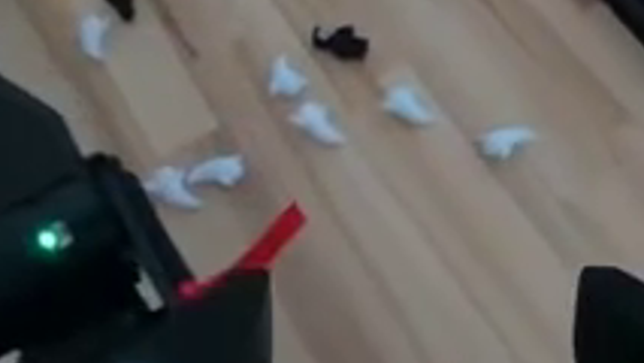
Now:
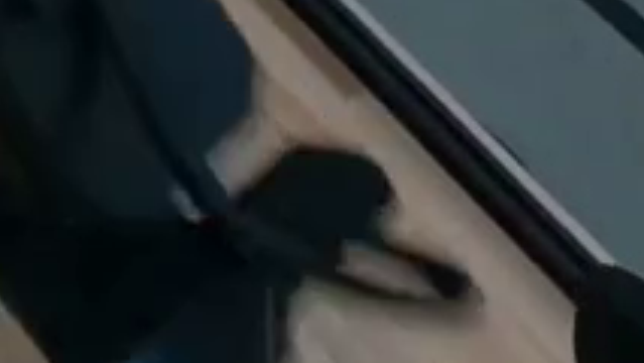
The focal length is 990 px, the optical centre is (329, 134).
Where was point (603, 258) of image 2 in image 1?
out of view
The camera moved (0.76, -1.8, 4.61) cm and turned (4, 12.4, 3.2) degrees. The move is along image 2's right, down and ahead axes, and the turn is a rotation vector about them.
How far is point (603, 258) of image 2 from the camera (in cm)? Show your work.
In image 1: out of view, so can't triangulate
Depth ≈ 55.6 cm
